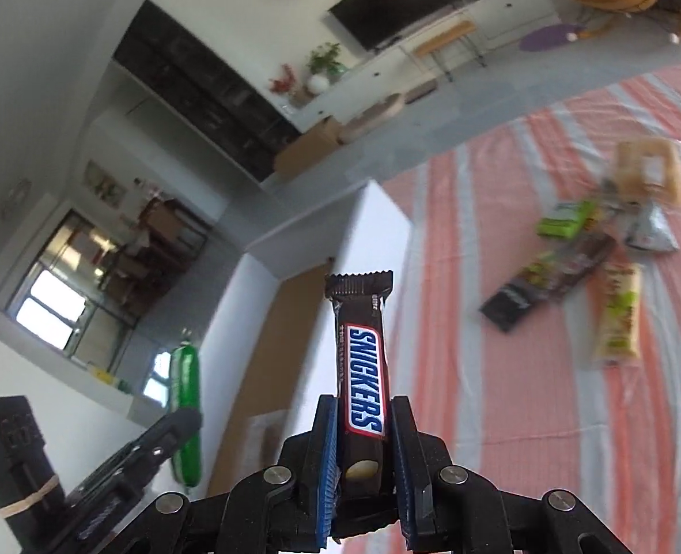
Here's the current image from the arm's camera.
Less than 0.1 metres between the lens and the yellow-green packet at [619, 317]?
no

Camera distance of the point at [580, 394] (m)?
The camera is separated from the point at [580, 394] by 0.22 metres.

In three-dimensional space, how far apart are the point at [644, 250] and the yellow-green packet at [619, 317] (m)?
From the point at [644, 250] to the yellow-green packet at [619, 317] it is 0.08 metres.

